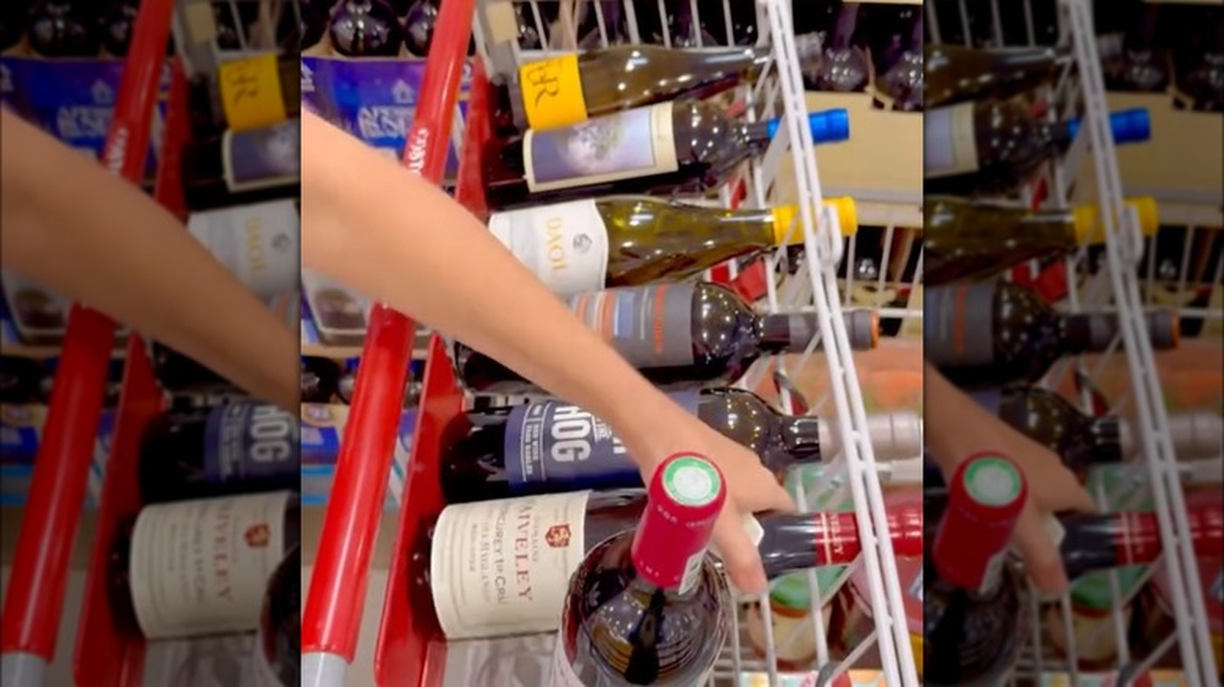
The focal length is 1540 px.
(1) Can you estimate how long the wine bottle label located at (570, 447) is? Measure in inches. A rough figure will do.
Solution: about 5 inches
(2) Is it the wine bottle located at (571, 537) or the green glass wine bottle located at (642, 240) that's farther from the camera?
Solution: the green glass wine bottle
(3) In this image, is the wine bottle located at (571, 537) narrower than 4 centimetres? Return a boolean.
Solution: false
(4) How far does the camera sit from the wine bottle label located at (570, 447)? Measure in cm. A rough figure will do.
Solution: about 100 centimetres
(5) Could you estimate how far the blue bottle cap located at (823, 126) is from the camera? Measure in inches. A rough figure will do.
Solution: about 43 inches
